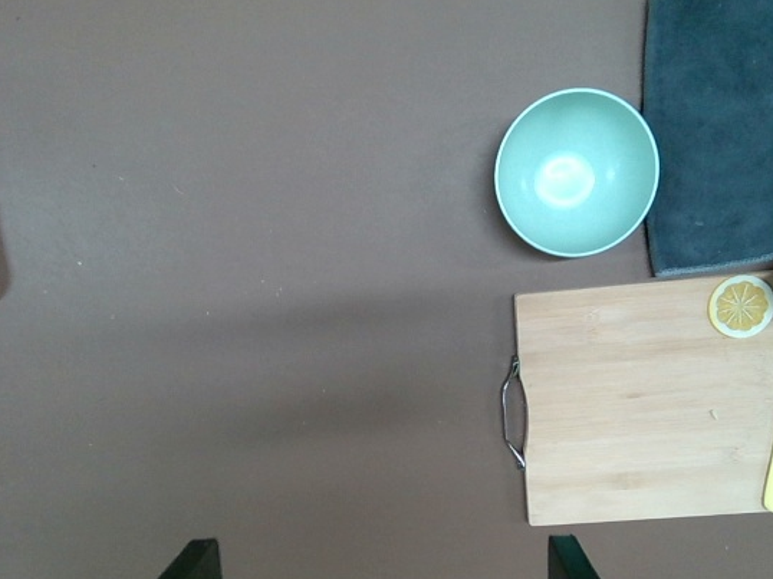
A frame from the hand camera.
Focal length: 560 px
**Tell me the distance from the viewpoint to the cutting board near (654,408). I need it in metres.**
0.527 m

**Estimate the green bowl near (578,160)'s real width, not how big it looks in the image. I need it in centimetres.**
13.3 cm

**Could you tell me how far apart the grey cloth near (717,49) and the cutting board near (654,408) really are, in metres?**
0.320 m

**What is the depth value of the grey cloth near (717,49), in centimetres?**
47.0 cm

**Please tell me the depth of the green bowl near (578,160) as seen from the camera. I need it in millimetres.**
488 mm

